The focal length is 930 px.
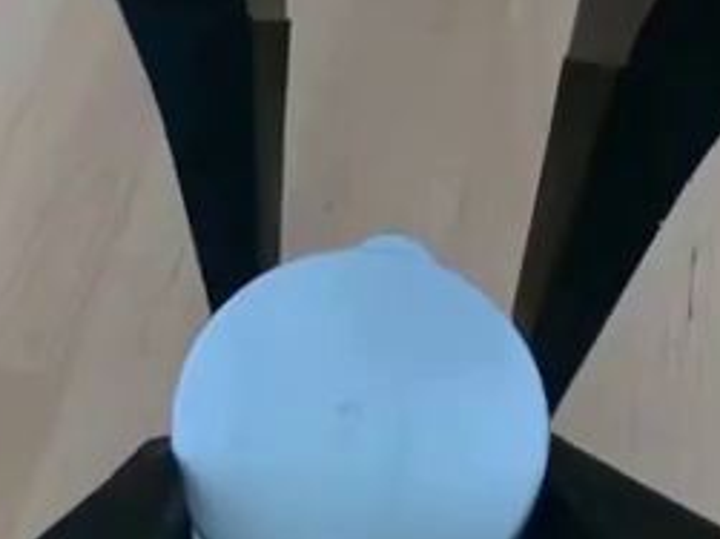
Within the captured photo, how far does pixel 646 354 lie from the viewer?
0.25 m

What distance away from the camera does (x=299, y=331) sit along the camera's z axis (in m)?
0.10

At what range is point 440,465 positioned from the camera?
91 millimetres

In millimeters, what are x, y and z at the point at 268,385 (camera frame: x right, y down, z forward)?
(-10, 12, 94)

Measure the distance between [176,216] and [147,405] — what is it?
0.06 meters

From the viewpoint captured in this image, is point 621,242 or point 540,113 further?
point 540,113

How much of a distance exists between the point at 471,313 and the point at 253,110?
0.04m

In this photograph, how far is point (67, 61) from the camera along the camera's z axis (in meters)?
0.30

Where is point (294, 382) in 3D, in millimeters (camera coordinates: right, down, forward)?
(-7, 12, 94)

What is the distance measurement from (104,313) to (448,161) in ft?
0.36

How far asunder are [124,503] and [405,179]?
204 millimetres

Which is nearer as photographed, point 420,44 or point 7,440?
point 7,440

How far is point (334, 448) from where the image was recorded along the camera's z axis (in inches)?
3.59

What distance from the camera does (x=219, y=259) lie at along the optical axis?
12.0cm

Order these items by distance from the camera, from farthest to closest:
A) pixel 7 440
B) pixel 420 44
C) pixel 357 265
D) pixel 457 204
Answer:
pixel 420 44, pixel 457 204, pixel 7 440, pixel 357 265

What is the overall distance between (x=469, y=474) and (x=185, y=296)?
0.18 meters

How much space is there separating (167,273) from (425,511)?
0.19 m

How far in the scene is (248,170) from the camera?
0.377 feet

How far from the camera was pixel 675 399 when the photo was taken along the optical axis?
0.815 feet

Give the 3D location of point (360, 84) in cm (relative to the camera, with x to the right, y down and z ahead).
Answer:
(-0.1, -5.7, 29.2)

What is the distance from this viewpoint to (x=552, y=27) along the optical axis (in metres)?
0.30

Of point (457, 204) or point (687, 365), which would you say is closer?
point (687, 365)

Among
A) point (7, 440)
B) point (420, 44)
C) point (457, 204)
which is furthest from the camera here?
point (420, 44)
